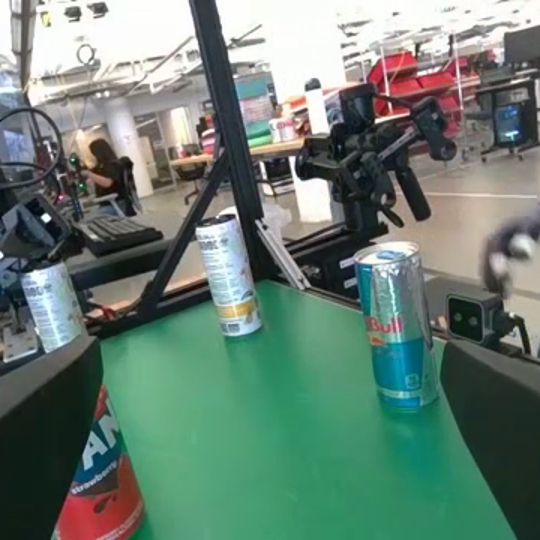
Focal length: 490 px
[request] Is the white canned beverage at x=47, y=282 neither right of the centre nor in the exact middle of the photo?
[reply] yes
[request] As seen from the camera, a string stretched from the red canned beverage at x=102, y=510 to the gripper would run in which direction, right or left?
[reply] right
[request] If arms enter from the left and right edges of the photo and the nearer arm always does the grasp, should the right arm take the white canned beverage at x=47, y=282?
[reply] no
